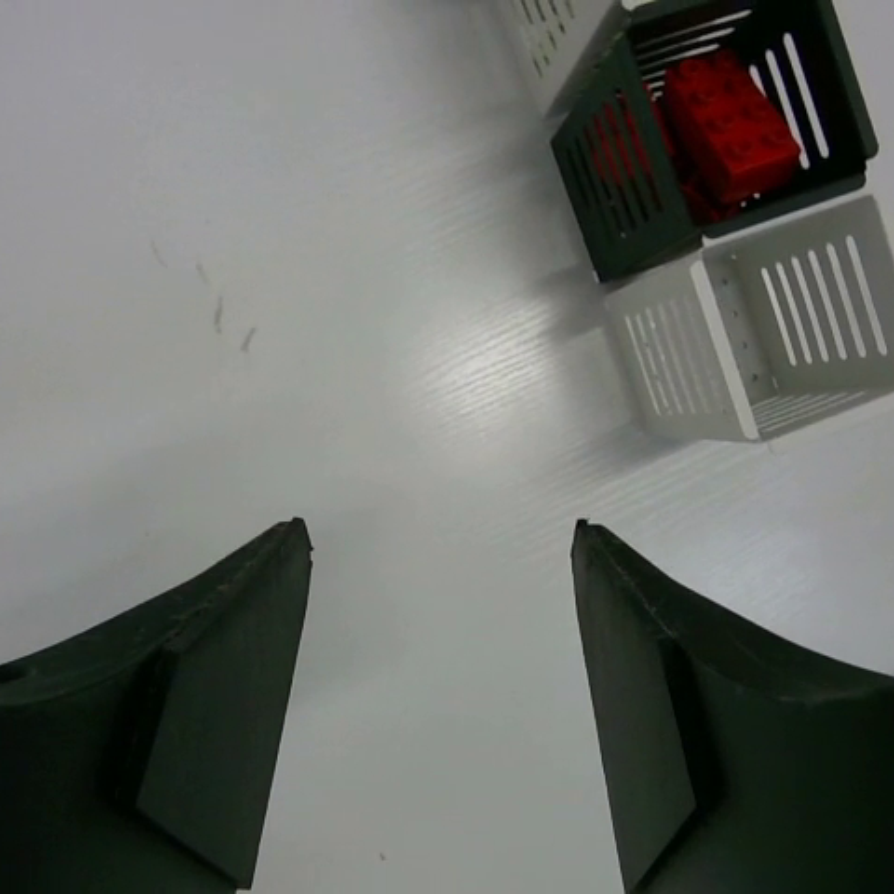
how far left-right is the red lego at (x=734, y=135) relative to the hand
Answer:
Should be 4.6in right.
Quick check: fingertips to the red lego at (x=734, y=135), along the approach axis, how far?
Answer:
8.1in more.
How much approach distance remains between the fingertips and the white bin at (x=751, y=339)?
Answer:
About 7.9in, forward only.
